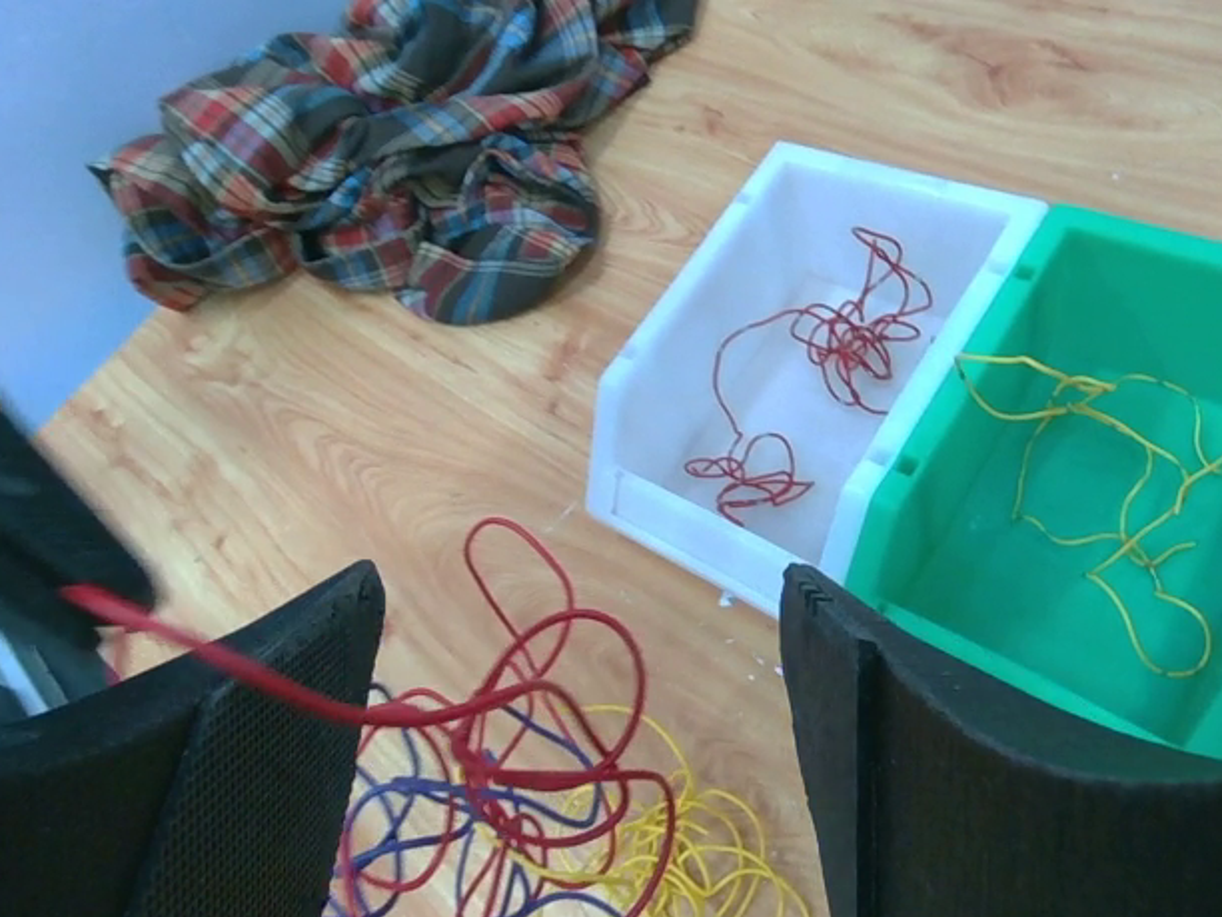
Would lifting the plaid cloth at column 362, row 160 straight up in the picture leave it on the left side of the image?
yes
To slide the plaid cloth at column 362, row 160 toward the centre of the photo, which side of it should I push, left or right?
left
